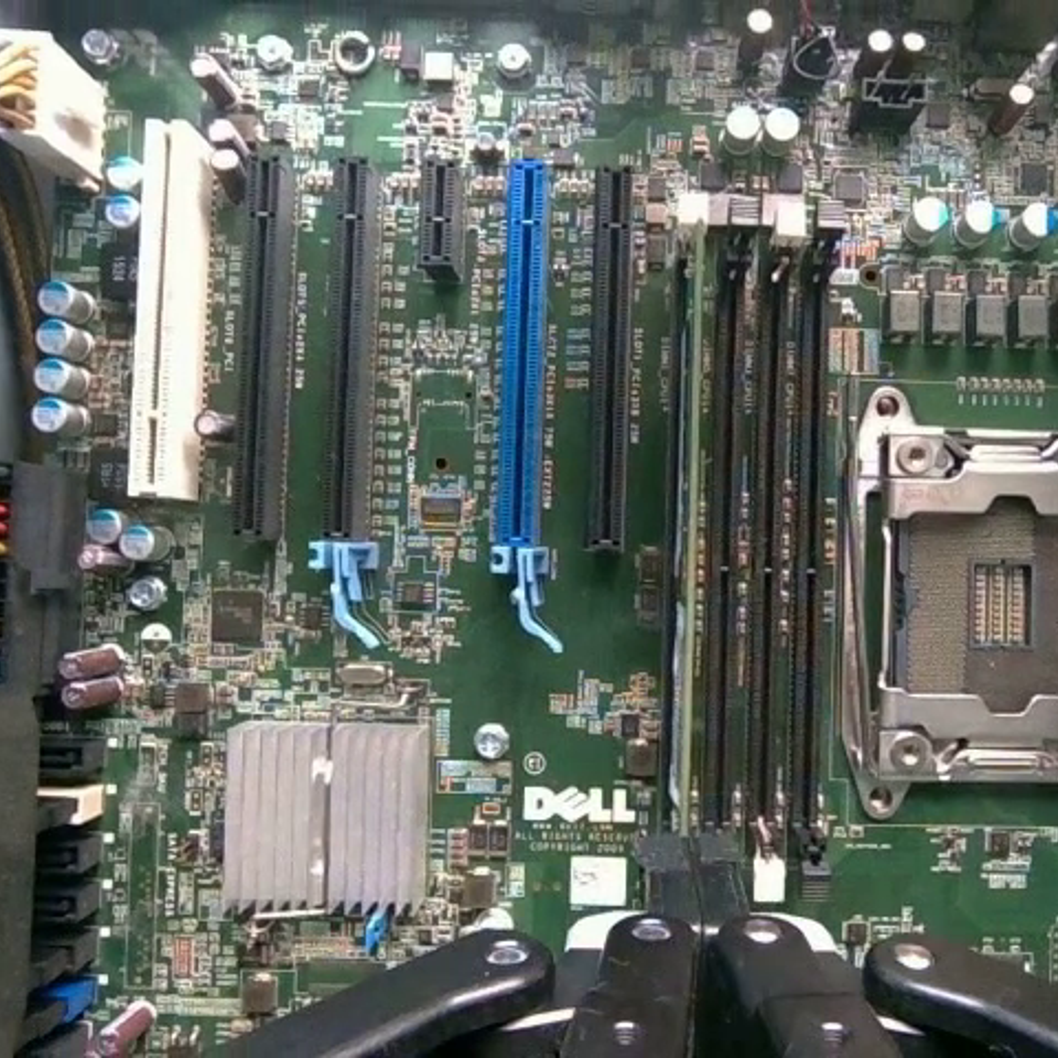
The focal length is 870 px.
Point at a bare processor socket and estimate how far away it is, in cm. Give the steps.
Position in the image: (1001, 607)
Edge pixels: (1001, 430), (1001, 781)
Apparent span = 781 − 430 = 351 px
Real span ≈ 8.4 cm
Depth = focal length × real span ÷ apparent span = 870 × 8.4 ÷ 351 = 20.8 cm
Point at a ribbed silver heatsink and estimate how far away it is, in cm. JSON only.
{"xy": [322, 814], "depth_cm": 19.8}
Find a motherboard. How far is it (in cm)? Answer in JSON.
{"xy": [607, 133], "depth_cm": 21.3}
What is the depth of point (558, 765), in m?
0.207
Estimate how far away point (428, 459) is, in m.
0.209
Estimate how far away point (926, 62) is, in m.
0.215
